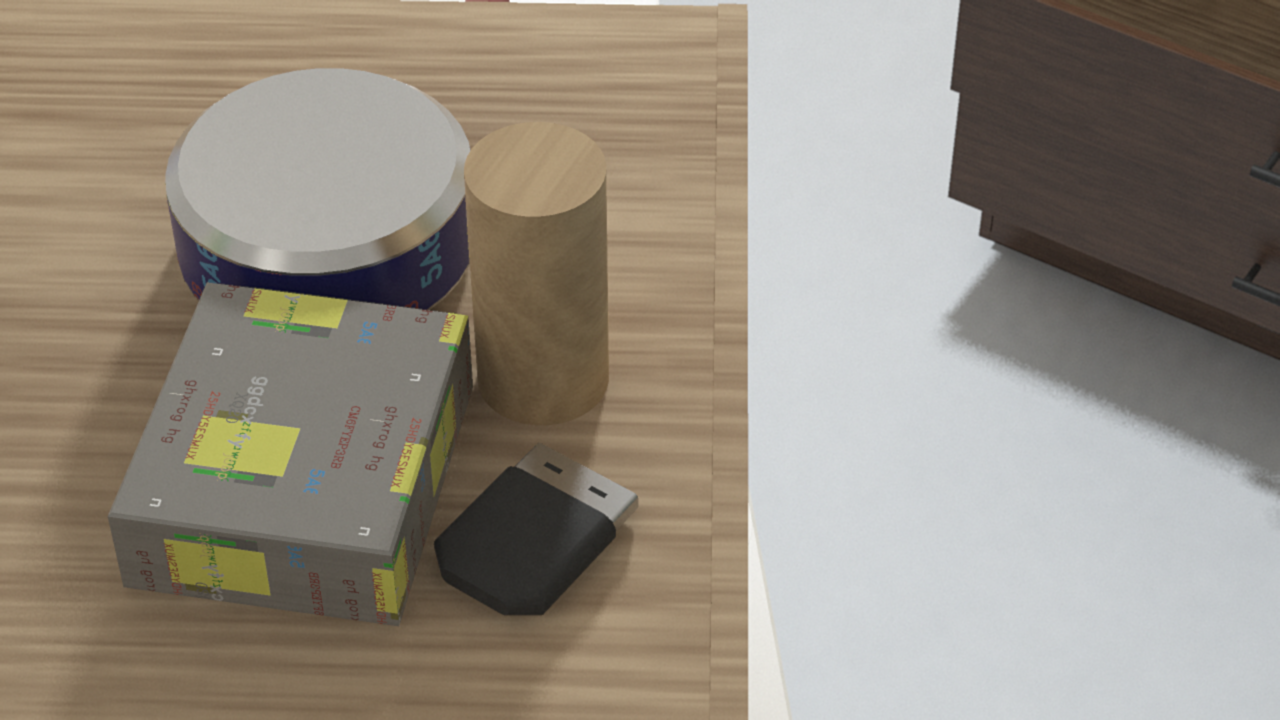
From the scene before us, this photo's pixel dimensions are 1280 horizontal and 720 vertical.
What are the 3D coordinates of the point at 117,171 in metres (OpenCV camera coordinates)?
(-0.155, -0.056, 0.768)

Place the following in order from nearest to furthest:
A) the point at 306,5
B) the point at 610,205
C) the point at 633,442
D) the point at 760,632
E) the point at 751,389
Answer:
the point at 633,442 → the point at 610,205 → the point at 306,5 → the point at 760,632 → the point at 751,389

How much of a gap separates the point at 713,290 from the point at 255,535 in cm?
16.4

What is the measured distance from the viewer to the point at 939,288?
2.712 m

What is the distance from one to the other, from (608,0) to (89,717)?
3.235 feet

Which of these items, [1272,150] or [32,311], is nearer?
[32,311]

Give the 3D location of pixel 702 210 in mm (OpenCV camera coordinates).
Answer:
(18, -44, 756)

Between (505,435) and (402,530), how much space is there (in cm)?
6.5

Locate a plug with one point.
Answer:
(532, 533)

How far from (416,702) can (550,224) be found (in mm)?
122

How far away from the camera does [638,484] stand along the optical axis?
68.2cm

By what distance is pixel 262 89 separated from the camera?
0.740 meters

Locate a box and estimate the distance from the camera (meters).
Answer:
[295,454], 0.650 meters

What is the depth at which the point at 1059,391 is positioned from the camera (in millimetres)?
2608

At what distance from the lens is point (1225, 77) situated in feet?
7.376

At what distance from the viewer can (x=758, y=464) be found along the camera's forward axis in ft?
8.331

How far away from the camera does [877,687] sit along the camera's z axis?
235.0 cm

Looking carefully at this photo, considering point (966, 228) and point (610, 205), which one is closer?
point (610, 205)

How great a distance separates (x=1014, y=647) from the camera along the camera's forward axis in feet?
7.814
